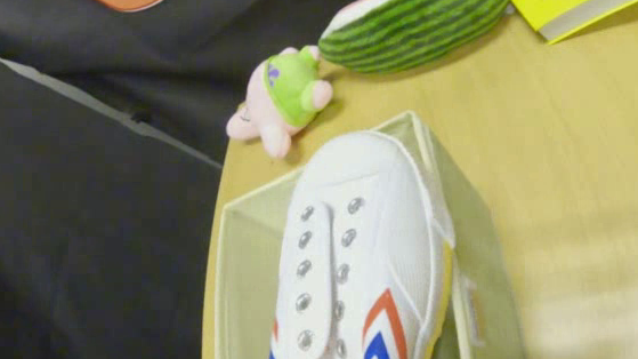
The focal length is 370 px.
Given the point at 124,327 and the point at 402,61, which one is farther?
the point at 124,327

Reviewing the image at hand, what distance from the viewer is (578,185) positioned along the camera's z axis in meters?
0.285

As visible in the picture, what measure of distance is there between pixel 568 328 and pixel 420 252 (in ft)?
0.699

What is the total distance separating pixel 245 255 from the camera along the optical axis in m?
0.299

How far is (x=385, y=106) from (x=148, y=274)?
2.470 ft

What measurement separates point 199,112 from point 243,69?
18.4 centimetres

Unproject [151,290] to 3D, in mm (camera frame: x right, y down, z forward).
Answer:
(-458, 310, 859)

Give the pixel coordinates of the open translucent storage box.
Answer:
(487,273)

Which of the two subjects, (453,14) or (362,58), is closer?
(453,14)

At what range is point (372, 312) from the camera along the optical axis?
4.99 inches

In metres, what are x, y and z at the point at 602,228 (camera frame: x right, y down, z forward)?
(0.245, 0.041, 0.250)

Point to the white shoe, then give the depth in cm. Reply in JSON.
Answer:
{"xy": [356, 273], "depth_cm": 14.3}

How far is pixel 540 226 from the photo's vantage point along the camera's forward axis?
0.291 meters

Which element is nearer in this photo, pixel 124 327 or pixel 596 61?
pixel 596 61

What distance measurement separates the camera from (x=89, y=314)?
738 mm

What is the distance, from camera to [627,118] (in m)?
0.277

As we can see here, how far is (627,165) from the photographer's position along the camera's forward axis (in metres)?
0.258

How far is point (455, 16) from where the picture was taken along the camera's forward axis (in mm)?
399

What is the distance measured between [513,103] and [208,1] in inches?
23.42
